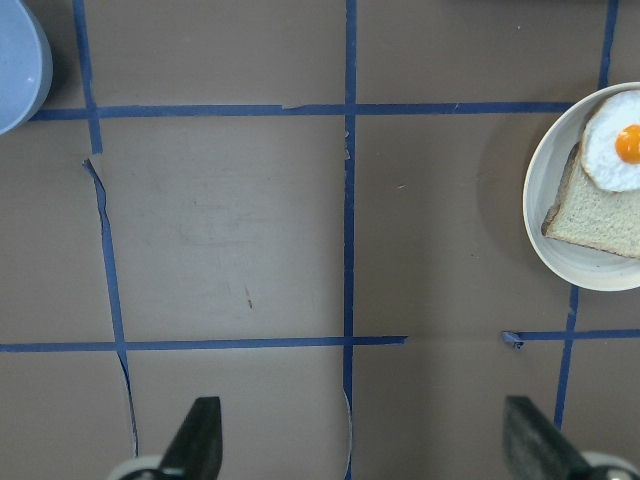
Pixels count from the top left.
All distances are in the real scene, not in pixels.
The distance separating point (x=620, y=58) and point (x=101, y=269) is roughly 21.4 inches.
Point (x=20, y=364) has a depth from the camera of 19.3 inches.
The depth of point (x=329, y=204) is 18.1 inches.
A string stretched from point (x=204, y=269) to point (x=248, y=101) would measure 6.7 inches.
